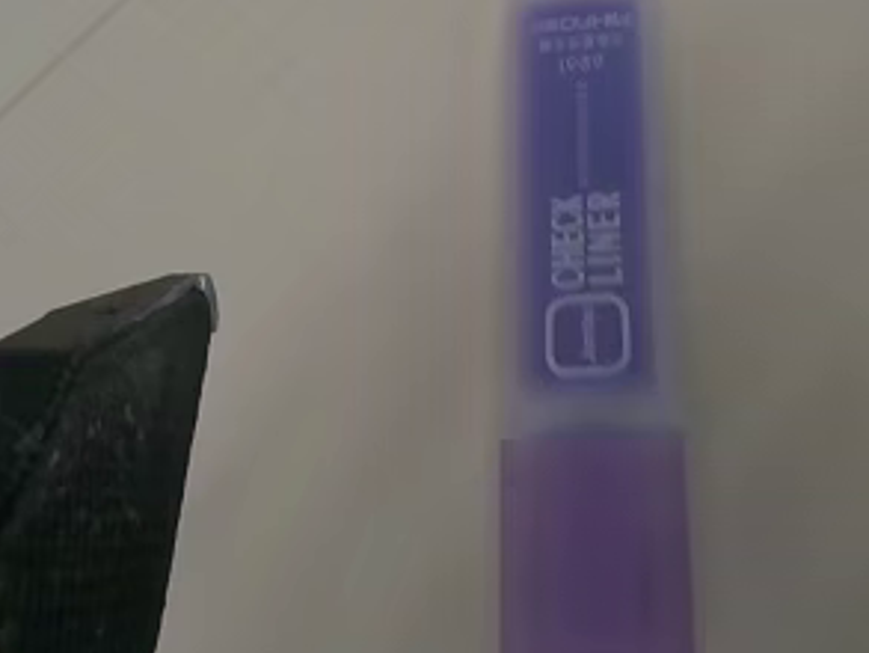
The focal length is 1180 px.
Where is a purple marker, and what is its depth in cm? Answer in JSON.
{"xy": [597, 589], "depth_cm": 16.0}
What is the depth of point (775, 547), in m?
0.164
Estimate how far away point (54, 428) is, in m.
0.070
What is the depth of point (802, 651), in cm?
15.6
